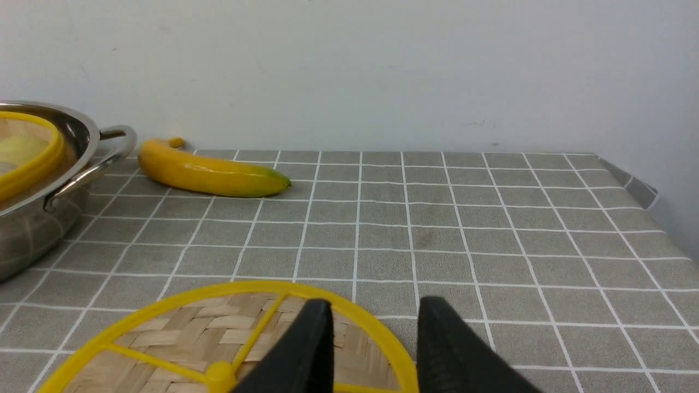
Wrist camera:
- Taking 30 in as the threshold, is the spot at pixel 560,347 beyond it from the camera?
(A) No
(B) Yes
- (A)
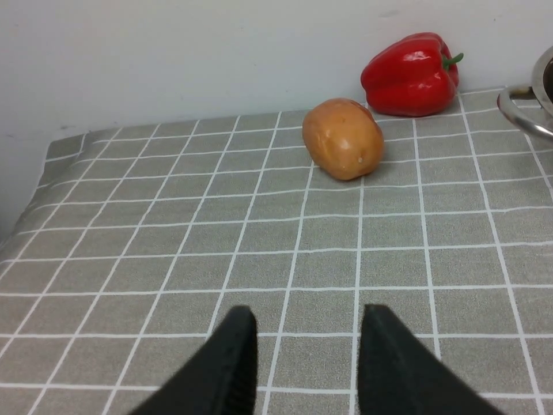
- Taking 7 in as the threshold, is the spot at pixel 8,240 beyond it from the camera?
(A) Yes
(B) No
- (A)
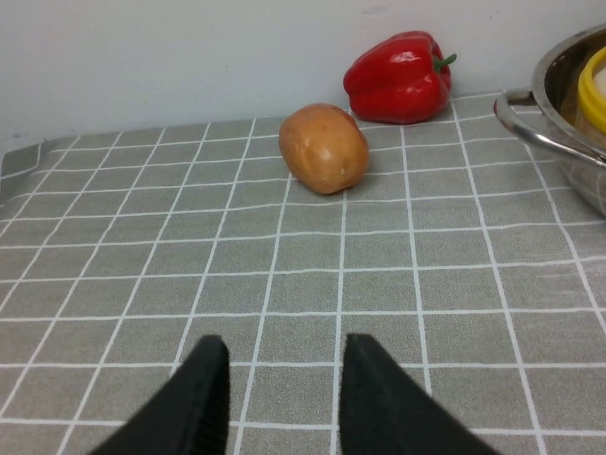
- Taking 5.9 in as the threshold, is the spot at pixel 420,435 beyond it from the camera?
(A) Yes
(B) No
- (B)
